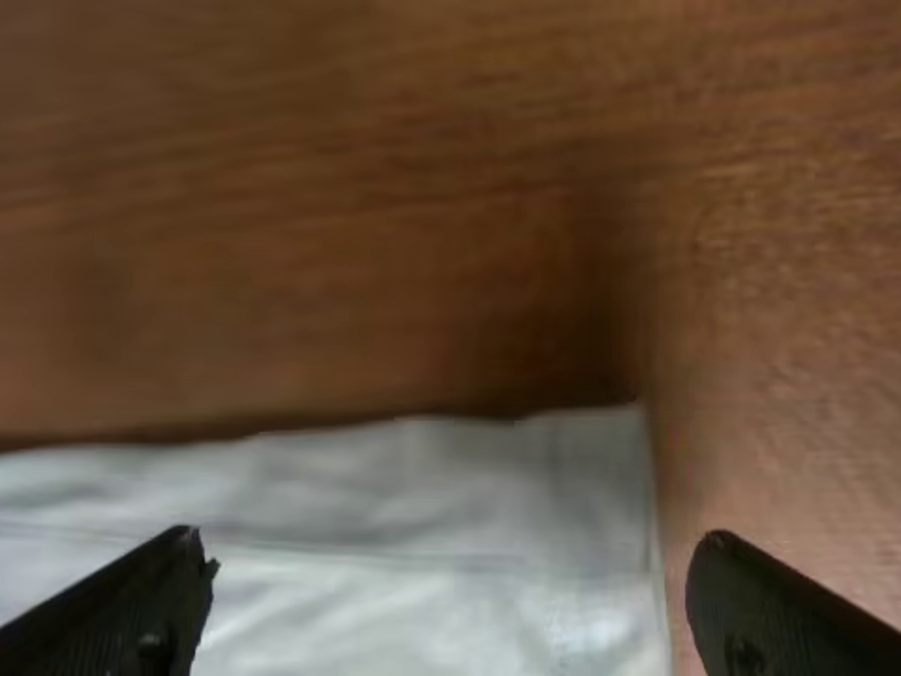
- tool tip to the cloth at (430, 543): 3.3 centimeters
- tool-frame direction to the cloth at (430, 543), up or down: down
